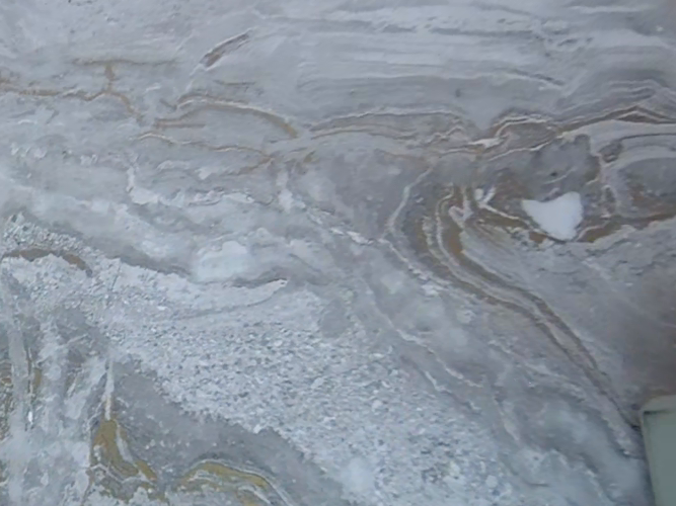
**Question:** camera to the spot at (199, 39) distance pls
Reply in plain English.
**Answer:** The camera is 31.5 cm from the spot at (199, 39).

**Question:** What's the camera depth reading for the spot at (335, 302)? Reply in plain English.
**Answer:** The depth is 29.6 cm.

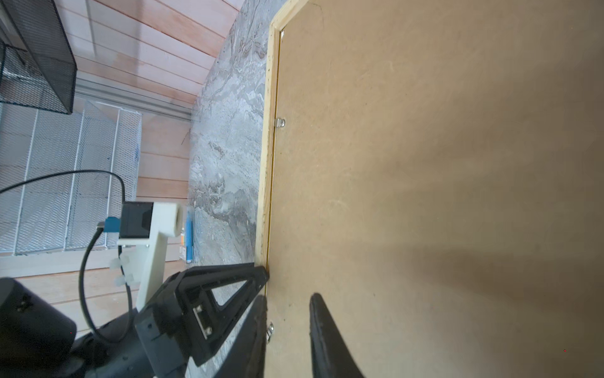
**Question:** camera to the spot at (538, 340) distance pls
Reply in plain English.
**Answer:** The camera is 7.9 cm from the spot at (538, 340).

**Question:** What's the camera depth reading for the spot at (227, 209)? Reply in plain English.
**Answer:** The depth is 36.1 cm.

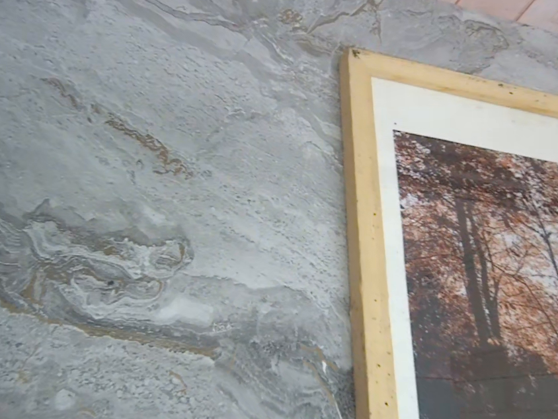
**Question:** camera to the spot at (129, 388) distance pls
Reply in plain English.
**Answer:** The camera is 26.3 cm from the spot at (129, 388).

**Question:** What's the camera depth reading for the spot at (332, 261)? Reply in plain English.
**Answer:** The depth is 32.9 cm.

